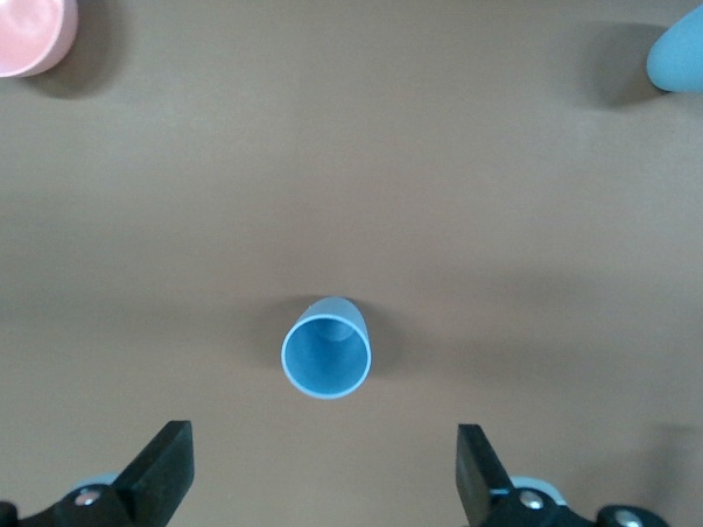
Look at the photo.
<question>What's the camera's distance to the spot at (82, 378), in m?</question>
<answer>0.523</answer>
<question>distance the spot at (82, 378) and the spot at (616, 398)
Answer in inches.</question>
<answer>24.2</answer>
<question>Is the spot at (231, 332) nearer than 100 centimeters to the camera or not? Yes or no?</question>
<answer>yes</answer>
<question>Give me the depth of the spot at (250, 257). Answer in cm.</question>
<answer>48.6</answer>
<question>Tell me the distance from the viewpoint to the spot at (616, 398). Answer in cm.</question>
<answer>50.2</answer>
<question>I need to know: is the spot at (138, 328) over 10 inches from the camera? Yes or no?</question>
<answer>yes</answer>
